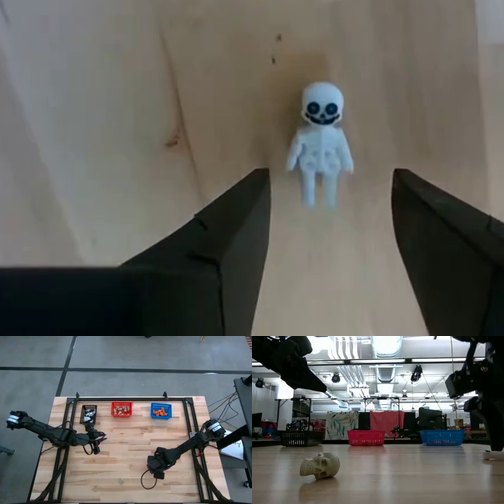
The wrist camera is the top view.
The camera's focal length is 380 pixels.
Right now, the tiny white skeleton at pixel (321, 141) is 0.02 m from the gripper tips.
